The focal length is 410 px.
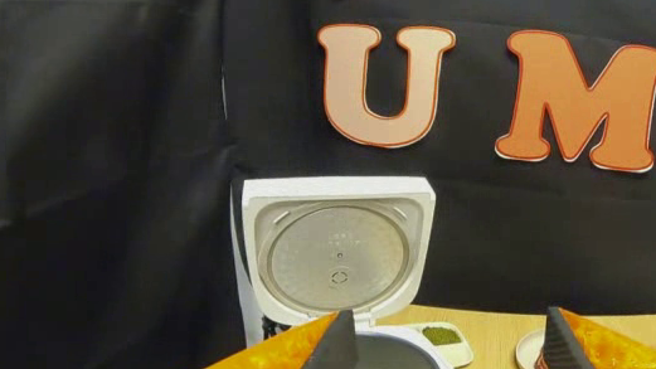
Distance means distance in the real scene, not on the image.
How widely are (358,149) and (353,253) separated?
0.480m

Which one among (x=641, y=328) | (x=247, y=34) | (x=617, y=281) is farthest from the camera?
(x=247, y=34)

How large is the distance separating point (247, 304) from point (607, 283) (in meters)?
1.086

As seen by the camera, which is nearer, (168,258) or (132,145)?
(132,145)

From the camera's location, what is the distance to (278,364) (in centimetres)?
11.8

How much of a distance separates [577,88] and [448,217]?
44.5cm

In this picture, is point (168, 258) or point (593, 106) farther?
point (168, 258)

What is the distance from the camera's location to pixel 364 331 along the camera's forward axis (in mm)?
576

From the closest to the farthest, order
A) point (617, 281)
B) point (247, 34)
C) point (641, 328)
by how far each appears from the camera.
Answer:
point (641, 328)
point (617, 281)
point (247, 34)

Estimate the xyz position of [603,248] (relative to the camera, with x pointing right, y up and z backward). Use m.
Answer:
(0.622, -0.187, -0.762)

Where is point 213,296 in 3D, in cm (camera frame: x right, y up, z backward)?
(-35.2, -36.6, -111.3)

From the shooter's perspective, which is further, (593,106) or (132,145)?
(132,145)

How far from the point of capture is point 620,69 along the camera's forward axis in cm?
64.0

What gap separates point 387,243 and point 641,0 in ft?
2.569

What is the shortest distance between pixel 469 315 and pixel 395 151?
46.3 centimetres

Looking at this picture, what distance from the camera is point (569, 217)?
2.560 ft

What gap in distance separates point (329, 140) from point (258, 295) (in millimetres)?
557

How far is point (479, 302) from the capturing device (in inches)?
36.85

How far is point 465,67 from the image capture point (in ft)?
2.601

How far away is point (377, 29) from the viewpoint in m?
0.858

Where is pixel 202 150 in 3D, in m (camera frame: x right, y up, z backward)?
(-0.340, 0.093, -1.036)

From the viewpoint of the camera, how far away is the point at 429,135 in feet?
2.865

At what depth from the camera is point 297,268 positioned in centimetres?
53.5
